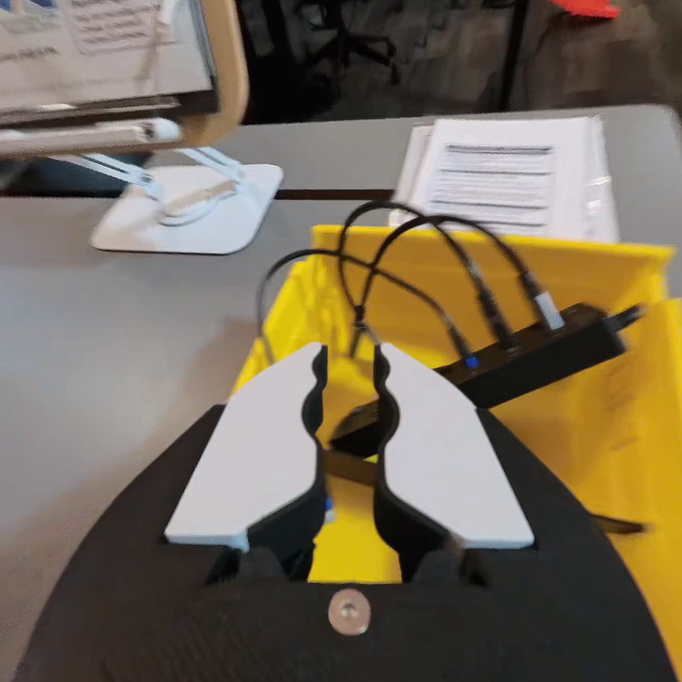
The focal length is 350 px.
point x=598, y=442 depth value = 205 mm
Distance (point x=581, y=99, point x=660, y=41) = 646 mm
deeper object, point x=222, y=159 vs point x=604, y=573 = point x=222, y=159
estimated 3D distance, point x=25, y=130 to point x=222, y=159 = 169 mm
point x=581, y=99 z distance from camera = 1722 mm
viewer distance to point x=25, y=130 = 337 mm
